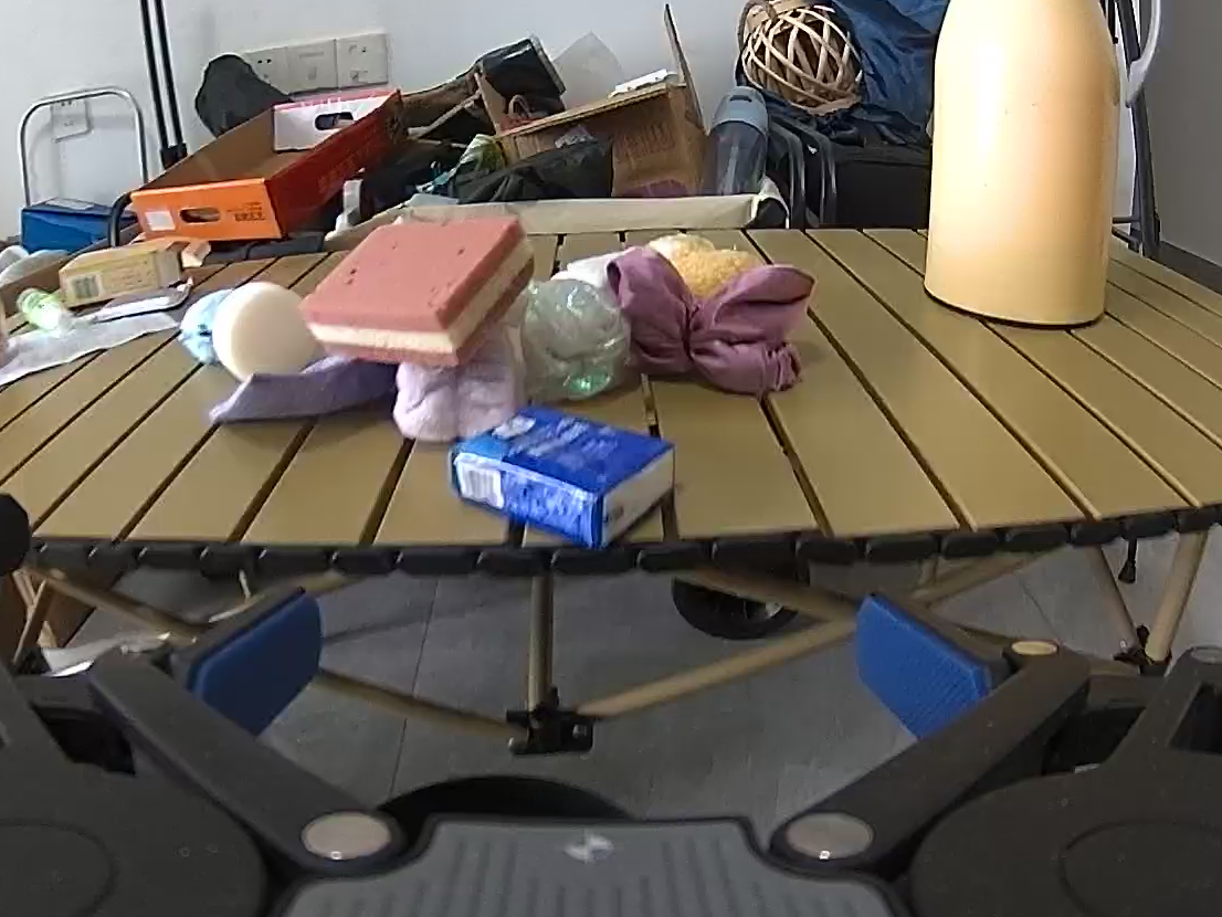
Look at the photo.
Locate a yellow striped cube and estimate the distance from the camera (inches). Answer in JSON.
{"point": null, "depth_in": null}
Find the bunched mauve cloth. Give the pixel, then the depth in inches. Answer in JSON.
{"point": [717, 317], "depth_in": 16.5}
Do you see a blue carton anywhere? Answer in JSON.
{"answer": true}
How far from the camera would you say the lilac rolled cloth at <456, 396> is? (in inches) Answer in JSON.
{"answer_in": 14.7}
